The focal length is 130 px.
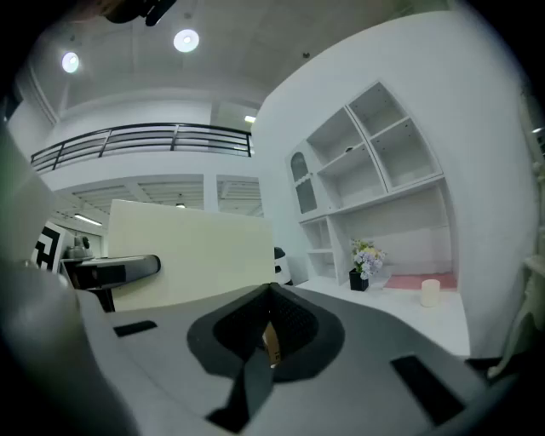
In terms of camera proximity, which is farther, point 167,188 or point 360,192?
point 167,188

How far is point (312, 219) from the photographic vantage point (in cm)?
94.3

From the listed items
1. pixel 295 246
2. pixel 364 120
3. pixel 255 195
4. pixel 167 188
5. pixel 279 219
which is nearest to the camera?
pixel 364 120

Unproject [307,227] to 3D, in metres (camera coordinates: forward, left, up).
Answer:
(1.074, -0.302, -0.078)

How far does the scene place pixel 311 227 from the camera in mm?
1093

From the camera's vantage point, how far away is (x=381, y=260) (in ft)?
1.644

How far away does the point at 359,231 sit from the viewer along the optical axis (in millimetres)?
850

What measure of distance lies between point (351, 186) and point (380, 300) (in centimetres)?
77.8

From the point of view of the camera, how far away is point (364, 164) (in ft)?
2.518

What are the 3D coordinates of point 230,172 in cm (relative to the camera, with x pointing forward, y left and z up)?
(205.2, 71.4, 78.6)

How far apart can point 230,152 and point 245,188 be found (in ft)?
3.184

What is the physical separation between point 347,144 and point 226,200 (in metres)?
3.290

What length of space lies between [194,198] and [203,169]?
54.23 inches

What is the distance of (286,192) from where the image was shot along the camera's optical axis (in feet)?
5.258

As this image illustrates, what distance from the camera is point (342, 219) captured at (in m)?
0.924

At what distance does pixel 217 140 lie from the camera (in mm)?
2201

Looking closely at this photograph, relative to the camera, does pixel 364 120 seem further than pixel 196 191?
No
